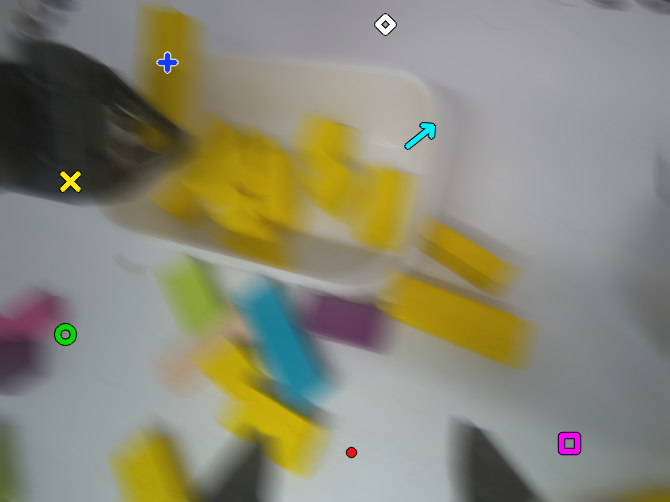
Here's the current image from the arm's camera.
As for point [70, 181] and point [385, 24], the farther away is point [385, 24].
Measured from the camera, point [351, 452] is 216mm away.
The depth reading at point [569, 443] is 199mm.
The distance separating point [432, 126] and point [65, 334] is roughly 350mm.
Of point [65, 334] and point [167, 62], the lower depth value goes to point [167, 62].
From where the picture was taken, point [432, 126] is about 231mm away.
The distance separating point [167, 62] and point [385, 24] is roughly 250mm.
